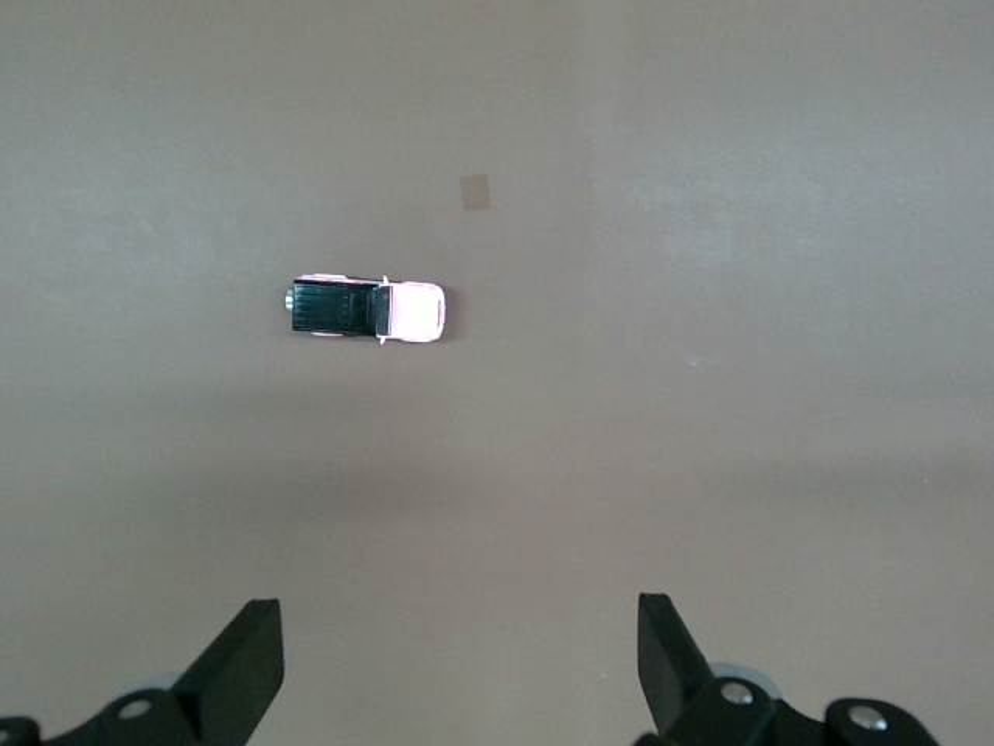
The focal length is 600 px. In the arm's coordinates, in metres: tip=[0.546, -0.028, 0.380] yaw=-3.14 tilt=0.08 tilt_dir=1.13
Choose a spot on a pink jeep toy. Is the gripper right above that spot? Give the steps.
Pink jeep toy: at (367, 311)
Where the gripper would land: (505, 379)
Gap right in the image ≈ -0.113 m
Gap up in the image ≈ 0.065 m
Image right, in the arm's axes = (cos(yaw), sin(yaw)) = (cos(-3.14), sin(-3.14)) = (-1.000, -0.002)
Image up, in the arm's axes = (-sin(yaw), cos(yaw)) = (0.002, -1.000)
Move = gap right × image right + gap up × image up = -0.113 × (-1.000, -0.002) + 0.065 × (0.002, -1.000) = (0.113, -0.065) m
New position = tip + move = (0.546, -0.028) + (0.113, -0.065) = (0.659, -0.093) m
Length of the move = √(0.113² + (-0.065)²) = 0.130 m
Lined up (within 0.02 m)? 0.130 ≥ 0.02, so no
